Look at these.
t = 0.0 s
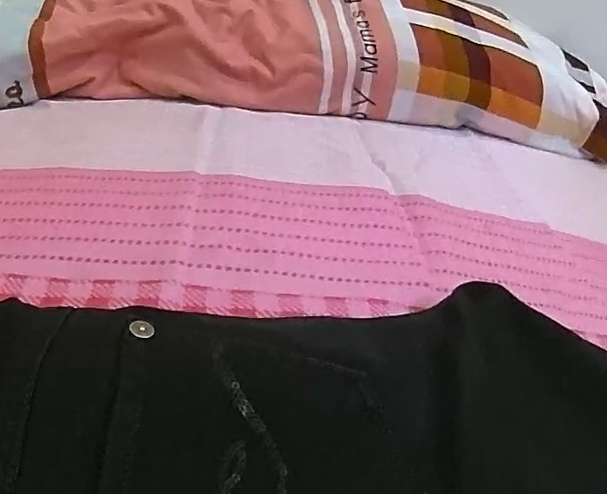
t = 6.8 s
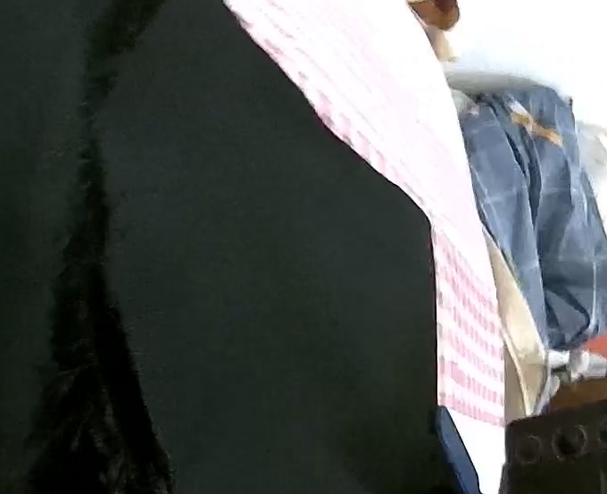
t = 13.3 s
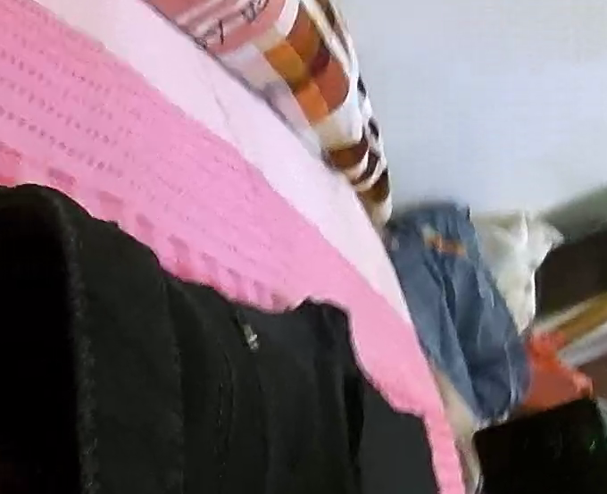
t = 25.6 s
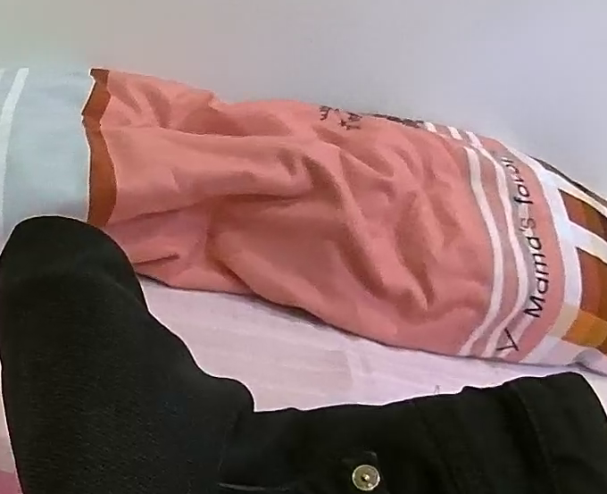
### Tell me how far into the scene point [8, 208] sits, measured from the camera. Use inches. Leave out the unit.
10.1

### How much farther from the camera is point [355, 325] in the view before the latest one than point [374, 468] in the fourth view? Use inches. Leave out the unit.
14.8

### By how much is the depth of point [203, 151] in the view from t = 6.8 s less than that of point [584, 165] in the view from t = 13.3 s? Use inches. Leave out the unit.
47.8

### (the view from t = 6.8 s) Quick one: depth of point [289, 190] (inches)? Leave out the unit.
8.6

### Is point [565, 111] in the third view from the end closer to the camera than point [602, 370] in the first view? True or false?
False

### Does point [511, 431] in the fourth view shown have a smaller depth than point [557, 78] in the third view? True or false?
True

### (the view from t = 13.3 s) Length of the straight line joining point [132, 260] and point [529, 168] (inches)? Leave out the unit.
54.7

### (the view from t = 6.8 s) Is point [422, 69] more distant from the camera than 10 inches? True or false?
True

